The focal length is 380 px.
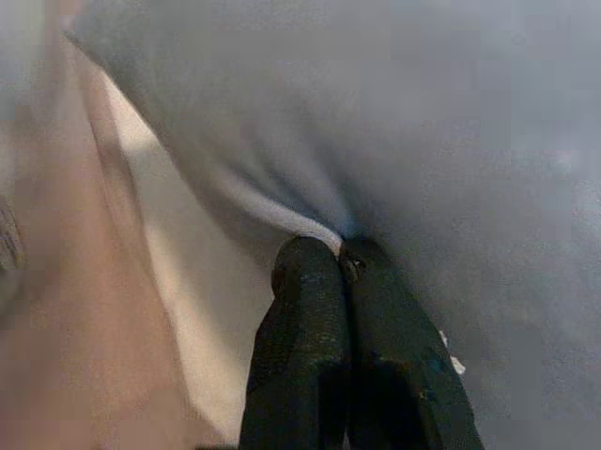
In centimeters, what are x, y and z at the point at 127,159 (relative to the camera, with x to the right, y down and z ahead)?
(-15.9, -5.8, 33.7)

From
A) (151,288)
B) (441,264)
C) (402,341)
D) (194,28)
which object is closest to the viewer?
(402,341)

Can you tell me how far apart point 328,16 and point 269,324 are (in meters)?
0.078

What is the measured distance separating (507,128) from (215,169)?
3.09 inches

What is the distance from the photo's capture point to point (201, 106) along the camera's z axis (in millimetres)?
119

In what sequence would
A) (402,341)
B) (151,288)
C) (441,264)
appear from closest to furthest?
1. (402,341)
2. (441,264)
3. (151,288)

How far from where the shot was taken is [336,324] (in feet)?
0.210

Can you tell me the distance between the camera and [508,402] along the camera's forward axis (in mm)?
81

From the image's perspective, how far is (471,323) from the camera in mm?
83

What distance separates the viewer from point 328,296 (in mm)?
69

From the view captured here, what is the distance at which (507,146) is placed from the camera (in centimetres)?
8.2

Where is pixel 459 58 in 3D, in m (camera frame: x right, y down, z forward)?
(0.037, -0.039, 0.089)

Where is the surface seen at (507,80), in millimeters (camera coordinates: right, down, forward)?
(47, -34, 88)

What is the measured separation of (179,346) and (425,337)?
0.671 ft

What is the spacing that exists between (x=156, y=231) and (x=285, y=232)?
0.733 ft

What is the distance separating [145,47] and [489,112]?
0.129m

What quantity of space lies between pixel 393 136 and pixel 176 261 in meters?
0.227

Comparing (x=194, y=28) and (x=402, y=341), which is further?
(x=194, y=28)

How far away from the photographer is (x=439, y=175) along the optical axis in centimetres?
8.4

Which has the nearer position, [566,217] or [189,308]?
[566,217]

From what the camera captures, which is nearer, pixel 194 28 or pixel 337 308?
pixel 337 308

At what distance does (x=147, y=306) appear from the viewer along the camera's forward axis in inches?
9.39

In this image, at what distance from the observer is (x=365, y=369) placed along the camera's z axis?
6.0 cm
